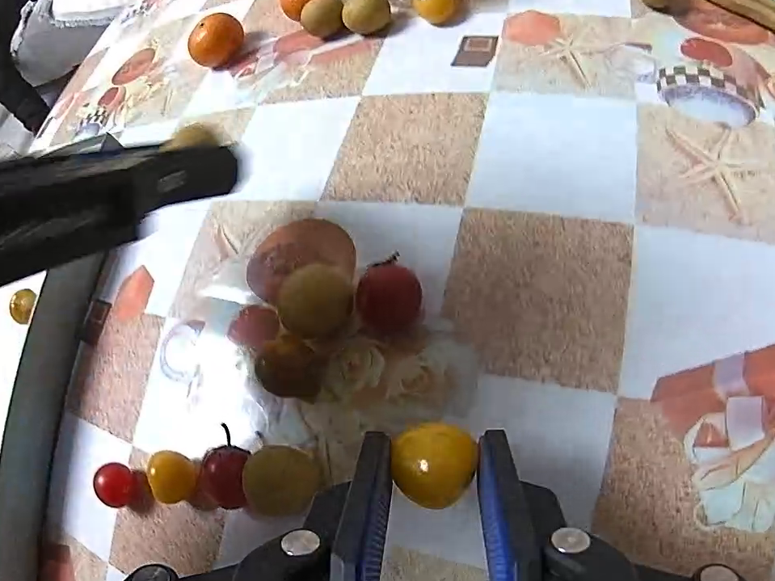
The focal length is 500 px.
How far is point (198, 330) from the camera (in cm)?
20.6
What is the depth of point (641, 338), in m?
0.156
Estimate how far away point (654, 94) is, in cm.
18.6
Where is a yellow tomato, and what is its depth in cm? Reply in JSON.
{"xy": [432, 464], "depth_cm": 11.5}
